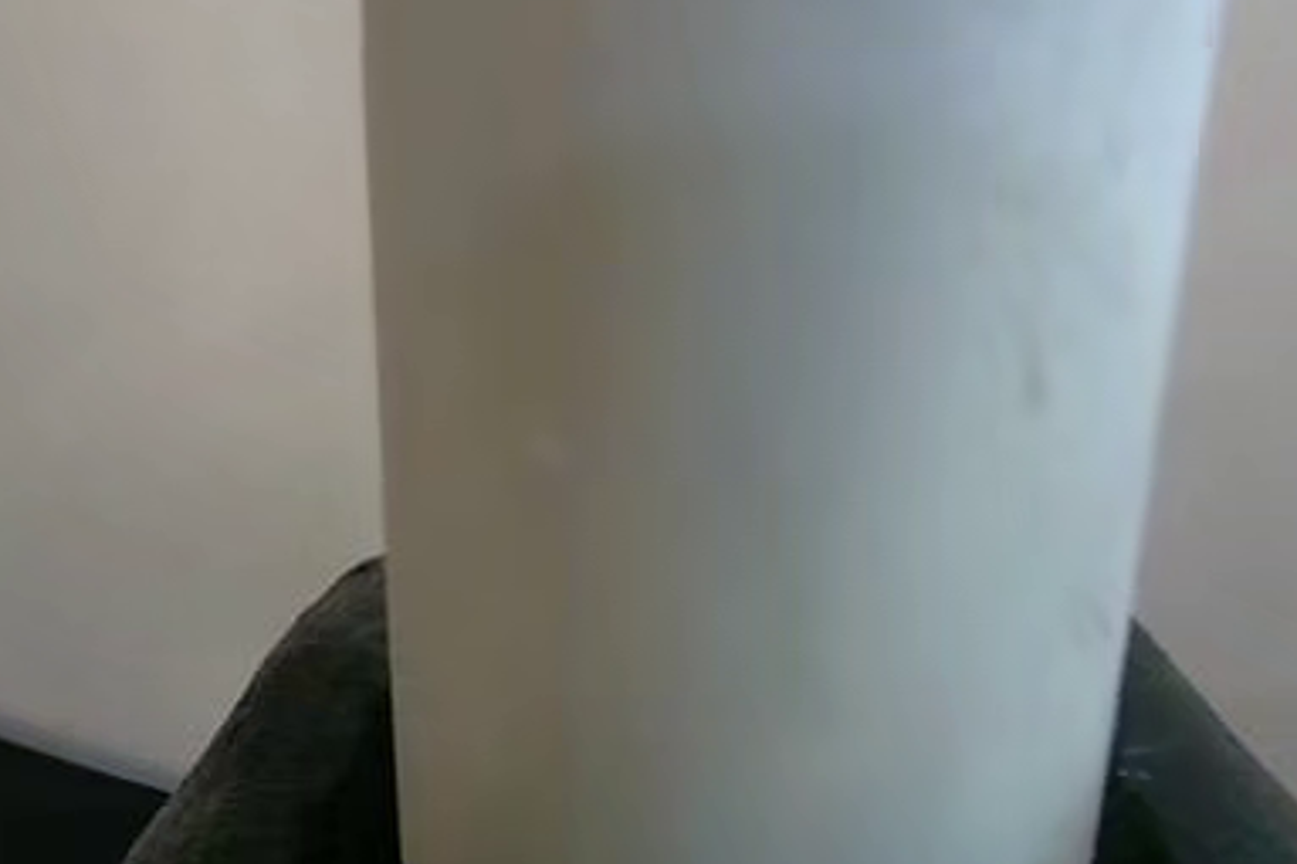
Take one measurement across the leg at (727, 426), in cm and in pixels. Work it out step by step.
True size ≈ 3.3 cm
Edge pixels: (384, 426), (1156, 426)
Apparent size = 1156 - 384 = 772 px
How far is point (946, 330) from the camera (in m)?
0.054
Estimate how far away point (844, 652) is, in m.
0.054
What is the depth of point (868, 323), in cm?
5.3
